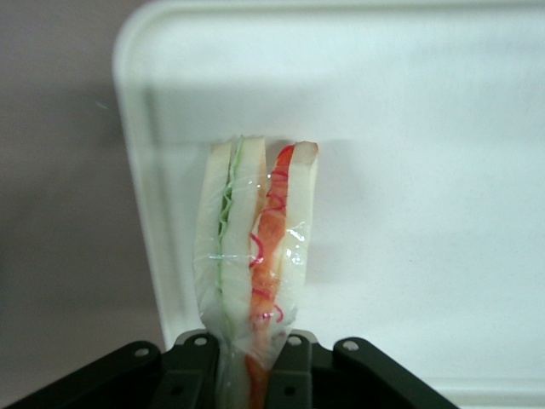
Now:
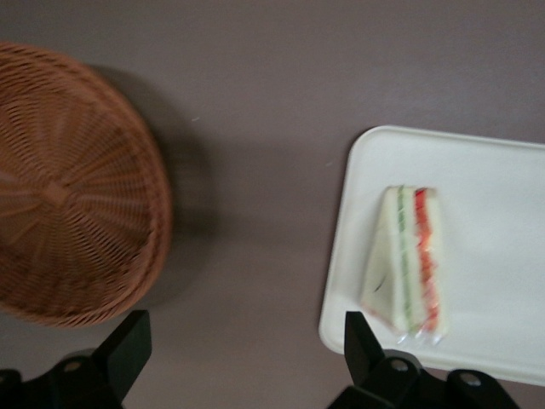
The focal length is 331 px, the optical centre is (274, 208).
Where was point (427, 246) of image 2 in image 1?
[282, 248]
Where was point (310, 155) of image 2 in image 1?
[64, 99]
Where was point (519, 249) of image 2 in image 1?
[472, 215]
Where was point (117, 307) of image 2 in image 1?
out of view
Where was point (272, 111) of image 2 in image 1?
out of view
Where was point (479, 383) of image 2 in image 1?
on the gripper
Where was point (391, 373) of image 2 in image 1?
on the gripper
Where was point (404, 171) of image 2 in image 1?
[241, 104]
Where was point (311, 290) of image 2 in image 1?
[151, 324]
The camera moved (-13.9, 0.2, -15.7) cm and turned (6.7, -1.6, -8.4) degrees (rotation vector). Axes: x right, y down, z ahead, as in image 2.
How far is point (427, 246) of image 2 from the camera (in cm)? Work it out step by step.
Same point in image 1: (282, 248)
Lens distortion: small
Corrected for the turn = (282, 248) rotated by (-6.7, 1.6, 8.4) degrees = (283, 289)
Shift in x = 283 − 427 = -144 px
Pixels from centre = 283 − 274 = 9 px
Depth = (focal length × move right − pixels from centre × move ahead) ÷ shift = (331 × (-13.9) − 9 × (-15.7)) ÷ (-144) = (-4600.9 − (-141.3)) ÷ (-144) = -4459.6 ÷ (-144) = 31.0 cm
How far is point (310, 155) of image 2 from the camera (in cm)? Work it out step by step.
Same point in image 1: (64, 99)
Lens distortion: small
Corrected for the turn = (64, 99) rotated by (-6.7, 1.6, 8.4) degrees = (98, 115)
Shift in x = 98 − 310 = -212 px
Pixels from centre = 98 − 274 = -176 px
Depth = (focal length × move right − pixels from centre × move ahead) ÷ shift = (331 × (-13.9) − (-176) × (-15.7)) ÷ (-212) = (-4600.9 − 2763.2) ÷ (-212) = -7364.1 ÷ (-212) = 34.7 cm
